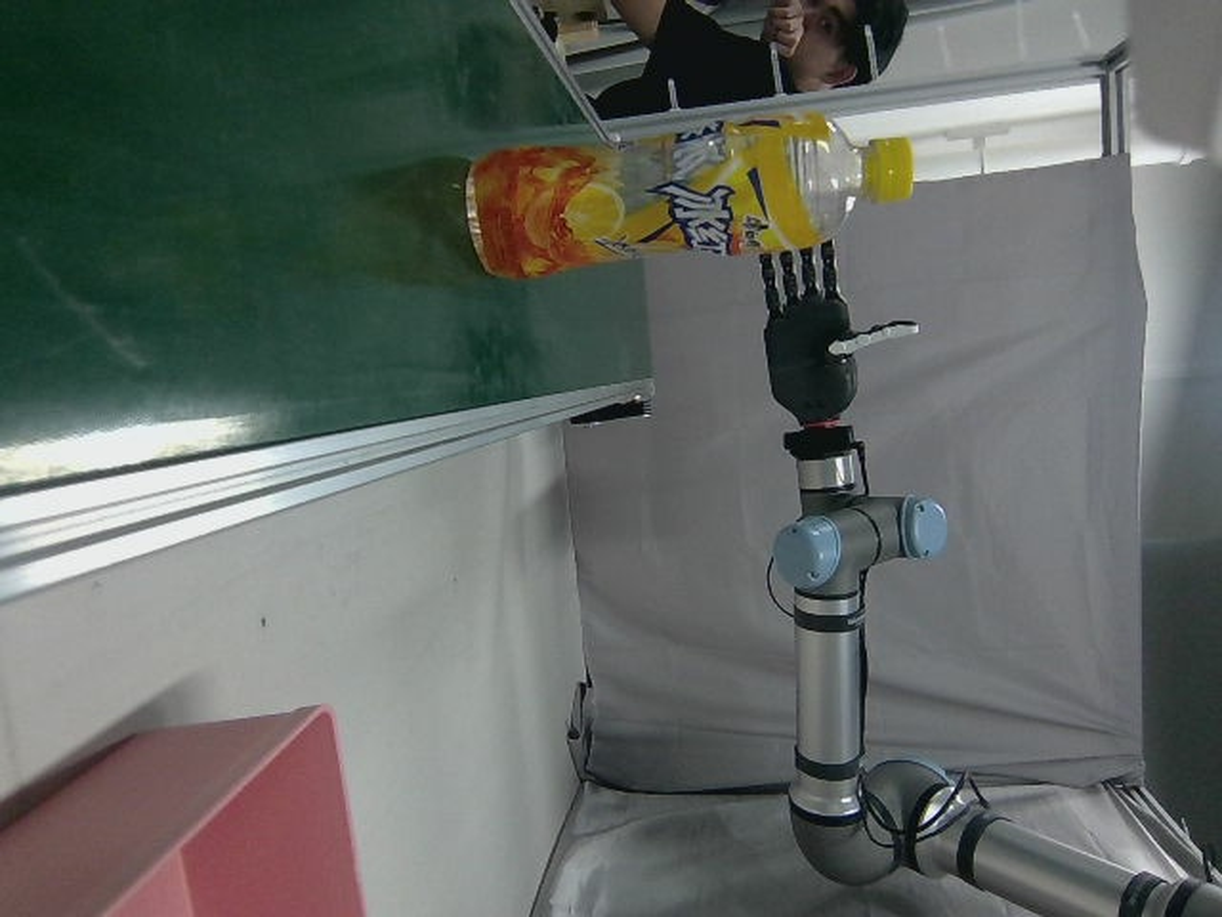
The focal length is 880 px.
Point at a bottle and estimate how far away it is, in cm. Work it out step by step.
Pixel: (774, 182)
Opposite edges: (684, 133), (696, 249)
Apparent size = √((696 − 684)² + (249 − 133)²) = 117 px
Real size ≈ 5.7 cm
Depth = focal length × real size / apparent size = 880 × 5.7 / 117 = 42.9 cm
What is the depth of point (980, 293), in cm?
137.9
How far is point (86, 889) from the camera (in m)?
0.322
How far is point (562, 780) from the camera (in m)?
1.348
